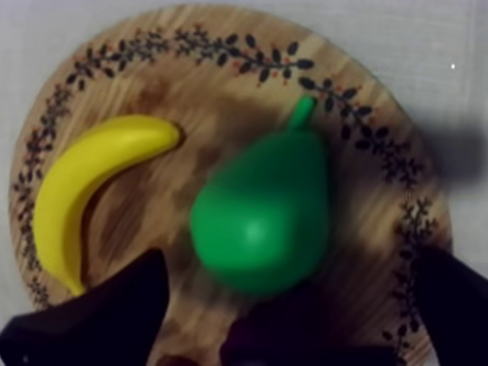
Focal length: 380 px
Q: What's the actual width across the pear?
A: 7.6cm wide.
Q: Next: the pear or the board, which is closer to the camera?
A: The pear is nearer the lens.
